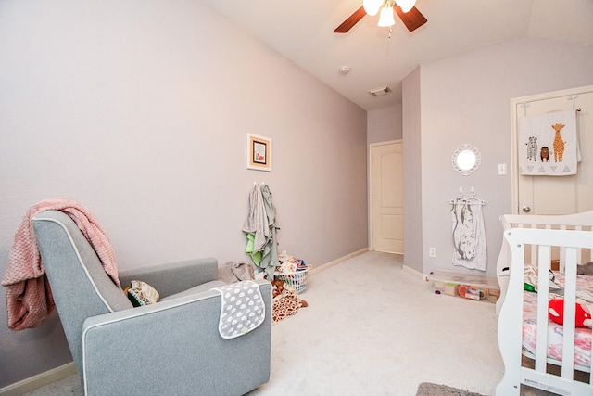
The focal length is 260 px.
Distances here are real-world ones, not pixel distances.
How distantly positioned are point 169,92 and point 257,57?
1.13 metres

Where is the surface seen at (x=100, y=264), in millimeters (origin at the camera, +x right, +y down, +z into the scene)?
(-807, 275, 1087)

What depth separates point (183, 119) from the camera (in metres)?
2.08

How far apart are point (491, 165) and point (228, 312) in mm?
3081

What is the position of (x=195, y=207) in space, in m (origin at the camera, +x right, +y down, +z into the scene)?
(-0.82, 0.08, 2.16)

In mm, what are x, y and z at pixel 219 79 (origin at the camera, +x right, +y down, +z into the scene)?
(-687, -1054, 2346)

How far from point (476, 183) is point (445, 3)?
1.80m

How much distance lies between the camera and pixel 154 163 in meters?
1.90

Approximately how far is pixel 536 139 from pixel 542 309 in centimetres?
224

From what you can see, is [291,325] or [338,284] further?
[338,284]

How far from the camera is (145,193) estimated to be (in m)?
1.84

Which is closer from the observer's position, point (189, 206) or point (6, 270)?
point (6, 270)

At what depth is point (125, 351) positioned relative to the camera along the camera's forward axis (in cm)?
96

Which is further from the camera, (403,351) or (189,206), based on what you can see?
(189,206)

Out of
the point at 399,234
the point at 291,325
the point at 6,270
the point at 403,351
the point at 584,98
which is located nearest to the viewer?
the point at 6,270

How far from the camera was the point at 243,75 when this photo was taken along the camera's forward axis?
257cm

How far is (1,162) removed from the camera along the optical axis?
132 centimetres

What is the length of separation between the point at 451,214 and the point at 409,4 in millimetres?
2228

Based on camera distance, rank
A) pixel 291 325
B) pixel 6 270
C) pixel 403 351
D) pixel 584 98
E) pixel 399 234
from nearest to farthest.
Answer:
pixel 6 270 → pixel 403 351 → pixel 291 325 → pixel 584 98 → pixel 399 234

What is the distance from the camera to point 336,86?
154 inches

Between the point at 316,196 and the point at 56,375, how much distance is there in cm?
286

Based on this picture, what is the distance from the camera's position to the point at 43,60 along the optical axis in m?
1.45

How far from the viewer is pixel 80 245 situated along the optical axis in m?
0.98
